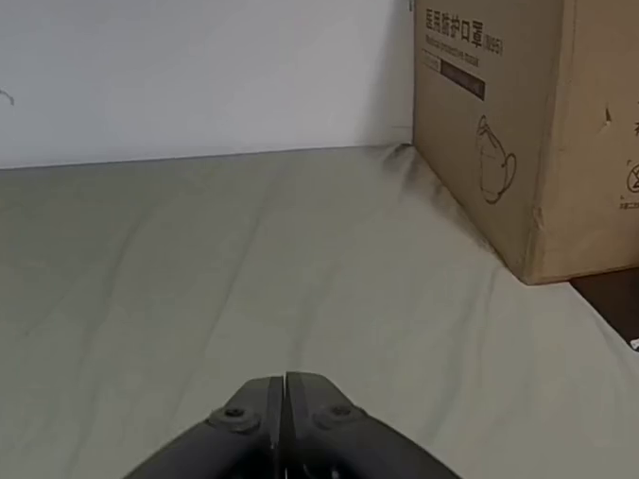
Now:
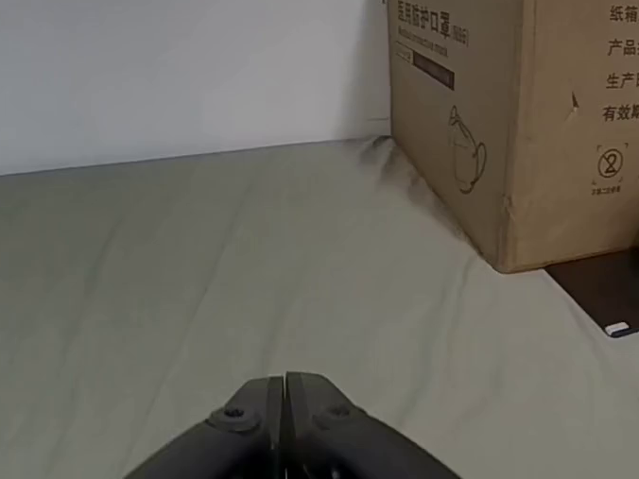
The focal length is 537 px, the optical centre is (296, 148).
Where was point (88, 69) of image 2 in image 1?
[111, 64]
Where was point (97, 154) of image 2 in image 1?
[116, 150]
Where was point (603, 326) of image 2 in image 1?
[628, 340]
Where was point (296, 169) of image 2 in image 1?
[318, 174]
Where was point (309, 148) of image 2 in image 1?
[330, 153]
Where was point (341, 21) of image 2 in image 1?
[368, 27]
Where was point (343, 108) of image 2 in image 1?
[366, 114]
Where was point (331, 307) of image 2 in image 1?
[357, 313]
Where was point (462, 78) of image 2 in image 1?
[493, 89]
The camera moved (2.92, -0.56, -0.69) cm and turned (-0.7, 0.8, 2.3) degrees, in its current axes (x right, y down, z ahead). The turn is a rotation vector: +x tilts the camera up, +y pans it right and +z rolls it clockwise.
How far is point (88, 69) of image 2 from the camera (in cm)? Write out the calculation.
In image 1: (111, 64)
Lens distortion: too large to triangulate
Depth ≈ 111.0 cm
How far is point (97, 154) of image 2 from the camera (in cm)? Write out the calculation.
In image 1: (116, 150)
Lens distortion: too large to triangulate
Depth ≈ 117.3 cm
